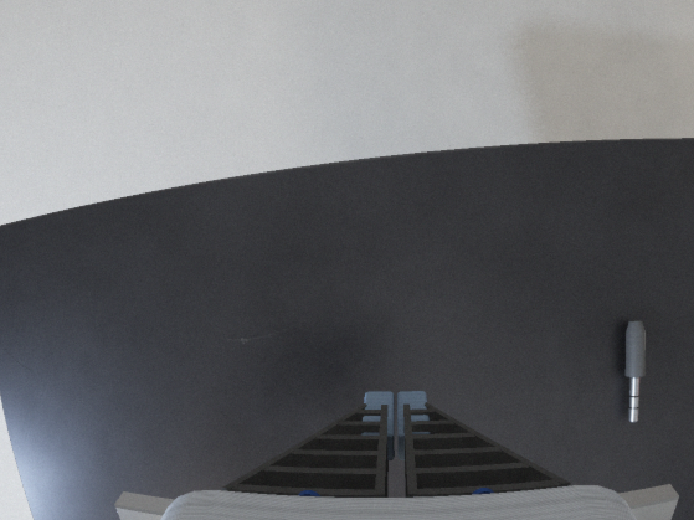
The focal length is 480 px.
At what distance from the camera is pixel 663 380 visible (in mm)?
263

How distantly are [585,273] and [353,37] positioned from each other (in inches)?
32.82

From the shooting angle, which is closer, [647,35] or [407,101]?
[407,101]

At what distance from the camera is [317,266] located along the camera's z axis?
9.99 inches

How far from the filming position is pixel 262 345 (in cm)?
24.8

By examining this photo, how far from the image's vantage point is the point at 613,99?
977 mm

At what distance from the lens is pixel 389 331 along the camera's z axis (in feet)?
0.831

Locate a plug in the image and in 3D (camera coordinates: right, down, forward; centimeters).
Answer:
(635,364), at (17.3, 6.3, 25.1)

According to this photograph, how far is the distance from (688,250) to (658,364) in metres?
0.083

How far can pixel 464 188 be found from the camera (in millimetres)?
264

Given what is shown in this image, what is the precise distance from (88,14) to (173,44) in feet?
0.819

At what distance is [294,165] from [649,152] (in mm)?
705

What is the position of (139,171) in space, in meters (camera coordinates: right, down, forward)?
(-0.408, -0.172, 0.882)

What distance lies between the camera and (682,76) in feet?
3.303

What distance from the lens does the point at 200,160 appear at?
0.893 metres

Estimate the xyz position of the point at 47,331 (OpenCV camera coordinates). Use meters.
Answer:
(-0.172, 0.039, 0.239)
